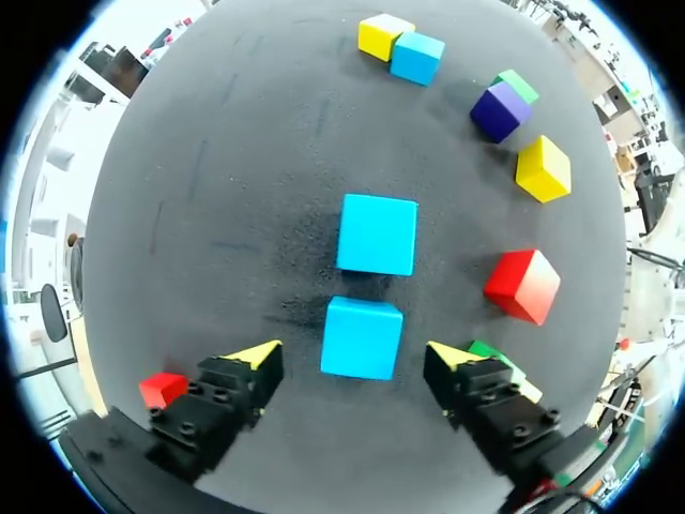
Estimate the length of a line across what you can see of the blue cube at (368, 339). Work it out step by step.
Real span ≈ 3.1 cm
Opposite edges: (324, 333), (399, 344)
Span in the image = √((399 − 324)² + (344 − 333)²) = 76 px
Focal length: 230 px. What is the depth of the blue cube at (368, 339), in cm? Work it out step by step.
Distance from the camera = focal length × real span ÷ span in the image = 230 × 3.1 ÷ 76 = 9.4 cm
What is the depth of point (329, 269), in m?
0.117
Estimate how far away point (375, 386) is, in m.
0.116
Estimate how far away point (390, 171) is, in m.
0.119
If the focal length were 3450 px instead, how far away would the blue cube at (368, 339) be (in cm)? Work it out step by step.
Distance from the camera = focal length × real span ÷ span in the image = 3450 × 3.1 ÷ 76 = 140.7 cm
